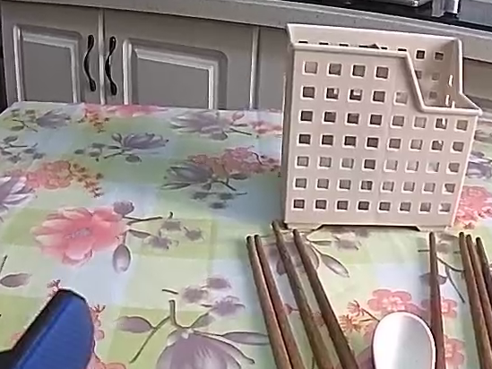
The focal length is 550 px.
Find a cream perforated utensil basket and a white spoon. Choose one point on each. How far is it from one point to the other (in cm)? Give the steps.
Cream perforated utensil basket: pixel (381, 118), depth ≈ 40.1 cm
White spoon: pixel (401, 336), depth ≈ 30.1 cm
Difference across the image ≈ 12.8 cm
Depth difference = 40.1 - 30.1 = 10.0 cm
Distance = √(difference across the image² + depth difference²) = √(12.8² + 10.0²) = 16.2 cm
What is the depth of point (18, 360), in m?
0.081
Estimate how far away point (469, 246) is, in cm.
41.9
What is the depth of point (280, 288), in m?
0.360
